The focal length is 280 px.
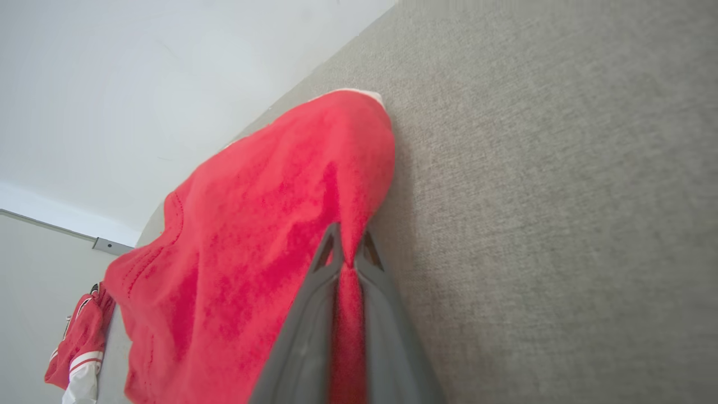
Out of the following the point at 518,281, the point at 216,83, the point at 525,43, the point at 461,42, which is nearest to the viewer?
the point at 518,281

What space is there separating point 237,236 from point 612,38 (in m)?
0.18

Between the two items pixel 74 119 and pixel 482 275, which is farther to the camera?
pixel 74 119

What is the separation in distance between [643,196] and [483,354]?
0.07 meters

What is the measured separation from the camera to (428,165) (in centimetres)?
12.9

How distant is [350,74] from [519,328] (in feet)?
0.73

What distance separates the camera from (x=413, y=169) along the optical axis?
0.13 meters

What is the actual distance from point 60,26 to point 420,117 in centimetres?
65.6

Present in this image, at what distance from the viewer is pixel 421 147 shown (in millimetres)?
136

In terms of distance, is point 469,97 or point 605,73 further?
point 469,97

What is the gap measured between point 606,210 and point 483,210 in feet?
0.12

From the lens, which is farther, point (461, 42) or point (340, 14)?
point (340, 14)

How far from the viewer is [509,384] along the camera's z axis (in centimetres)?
8.0

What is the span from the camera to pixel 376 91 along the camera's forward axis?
18.8 cm

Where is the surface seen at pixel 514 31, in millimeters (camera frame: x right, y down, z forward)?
(76, -94, 130)

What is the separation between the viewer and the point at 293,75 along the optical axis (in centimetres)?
47.5

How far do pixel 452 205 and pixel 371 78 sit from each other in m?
0.14

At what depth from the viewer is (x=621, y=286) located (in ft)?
0.24

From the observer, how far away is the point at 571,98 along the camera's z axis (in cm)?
9.9

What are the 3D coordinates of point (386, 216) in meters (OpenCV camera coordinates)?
(0.013, -0.003, 0.132)

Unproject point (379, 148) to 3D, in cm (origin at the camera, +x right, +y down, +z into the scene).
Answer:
(1.0, -3.5, 12.8)

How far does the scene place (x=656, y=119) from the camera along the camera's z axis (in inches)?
3.16

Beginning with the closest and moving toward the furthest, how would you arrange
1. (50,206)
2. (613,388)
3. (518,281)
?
(613,388)
(518,281)
(50,206)
